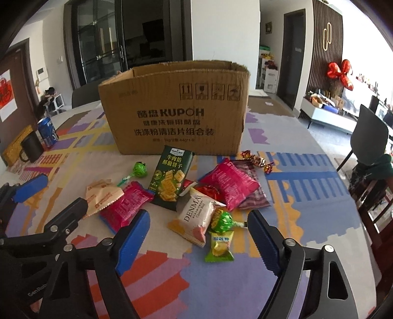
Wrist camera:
1. Please report the distance between the lens and the spot at (x=300, y=70). I need it in cm. Leave out the unit.
179.3
2. Calculate the distance from the green lollipop near (x=222, y=222) to the pink bag near (x=231, y=184). I need it in cm. Leave out the unit.
5.2
3. Is the dark green cracker bag near (x=172, y=179) in front of the spot at (x=94, y=149), as seen from the camera? Answer yes or no.
yes
4. Which object has the greater depth, the pink bag near (x=231, y=184) or the small yellow-green candy near (x=220, y=248)?
pink bag
